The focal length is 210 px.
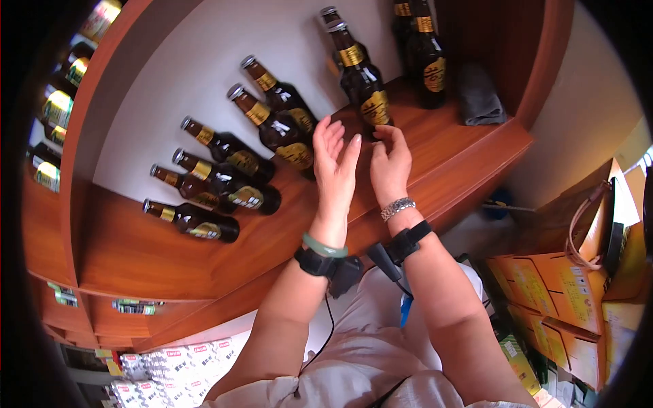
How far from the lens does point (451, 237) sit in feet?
3.38

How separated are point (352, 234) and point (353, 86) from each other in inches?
10.39

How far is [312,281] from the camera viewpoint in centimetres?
30.6

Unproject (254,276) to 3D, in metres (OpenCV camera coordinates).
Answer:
(-0.209, 0.151, 0.453)

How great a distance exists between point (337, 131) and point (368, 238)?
8.06 inches

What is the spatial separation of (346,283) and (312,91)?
40.1 centimetres

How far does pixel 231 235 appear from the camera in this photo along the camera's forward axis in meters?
0.48

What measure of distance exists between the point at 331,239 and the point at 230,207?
14.72 inches

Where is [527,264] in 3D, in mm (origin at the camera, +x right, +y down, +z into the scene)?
(439, 121, 339)

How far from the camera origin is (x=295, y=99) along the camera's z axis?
13.67 inches

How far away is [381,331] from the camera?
0.43 metres

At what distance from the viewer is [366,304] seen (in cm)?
51.3

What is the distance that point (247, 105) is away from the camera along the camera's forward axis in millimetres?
243

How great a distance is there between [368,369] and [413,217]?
248 mm

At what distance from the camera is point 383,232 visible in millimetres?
389

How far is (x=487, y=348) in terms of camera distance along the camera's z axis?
0.17 metres

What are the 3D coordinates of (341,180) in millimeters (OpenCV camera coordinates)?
(-1, -46, 287)

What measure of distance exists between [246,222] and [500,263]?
772 mm
